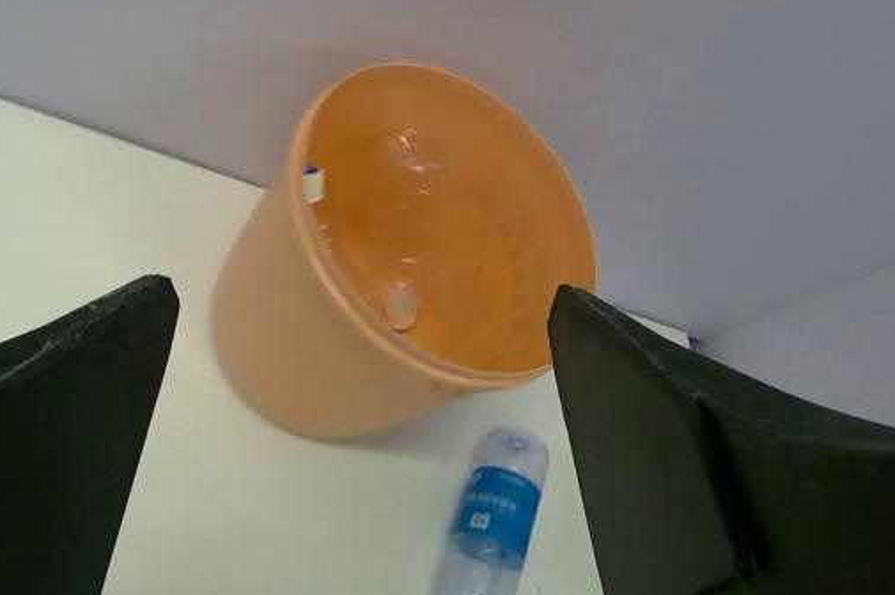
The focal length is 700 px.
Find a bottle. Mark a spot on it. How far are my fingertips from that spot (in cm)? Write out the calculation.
Where the fingertips would meet: at (359, 293), depth ≈ 14.9 cm
Bottle: at (484, 555), depth ≈ 57.5 cm
Forward = object depth − fingertip depth = 57.5 − 14.9 = 42.6 cm
Right of the fingertips ≈ 8.6 cm
Down from the fingertips ≈ 26.6 cm
Straight-line distance = √(forward² + right² + down²) = √(42.6² + 8.6² + 26.6²) = 51.0 cm
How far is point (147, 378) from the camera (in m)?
0.137
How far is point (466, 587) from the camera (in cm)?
57.6
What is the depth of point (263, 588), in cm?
52.1
